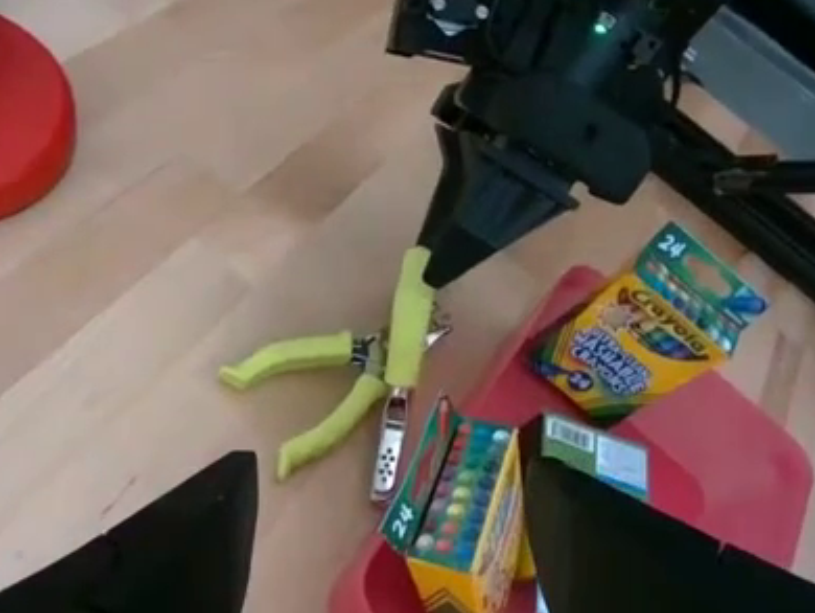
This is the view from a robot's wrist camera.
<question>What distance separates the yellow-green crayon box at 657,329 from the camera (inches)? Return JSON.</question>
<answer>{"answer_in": 14.7}</answer>
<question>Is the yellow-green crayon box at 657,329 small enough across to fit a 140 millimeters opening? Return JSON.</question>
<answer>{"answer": true}</answer>
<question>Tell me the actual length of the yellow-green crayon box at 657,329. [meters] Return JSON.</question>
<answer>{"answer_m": 0.115}</answer>
